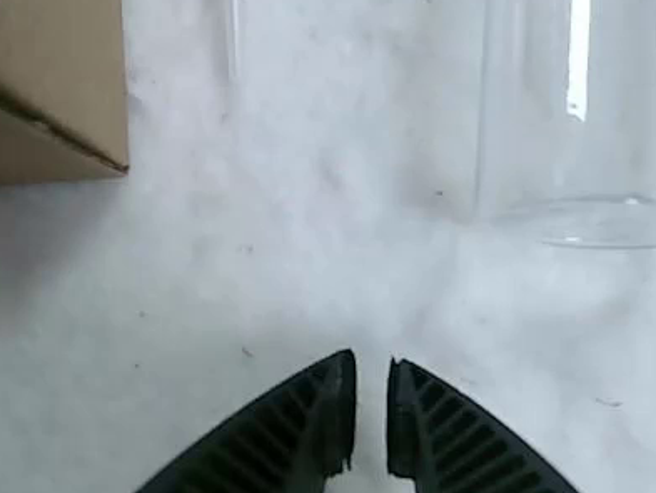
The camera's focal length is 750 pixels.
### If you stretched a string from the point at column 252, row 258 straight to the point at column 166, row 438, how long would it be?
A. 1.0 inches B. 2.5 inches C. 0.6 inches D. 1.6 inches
D

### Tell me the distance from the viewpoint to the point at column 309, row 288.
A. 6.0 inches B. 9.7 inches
A

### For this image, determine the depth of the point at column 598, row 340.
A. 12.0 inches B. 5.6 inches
B

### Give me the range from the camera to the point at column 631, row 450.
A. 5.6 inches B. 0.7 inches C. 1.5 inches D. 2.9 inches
A

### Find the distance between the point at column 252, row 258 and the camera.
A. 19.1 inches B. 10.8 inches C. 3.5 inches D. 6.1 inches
D

